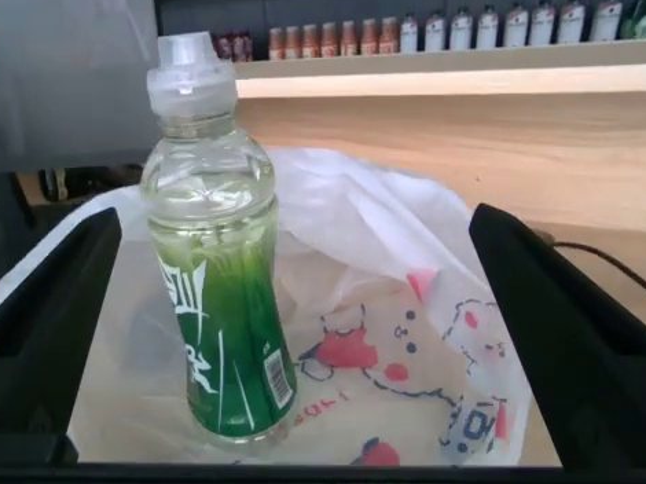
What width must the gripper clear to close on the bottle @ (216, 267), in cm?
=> 6.0 centimeters
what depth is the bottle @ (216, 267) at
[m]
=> 0.219 meters
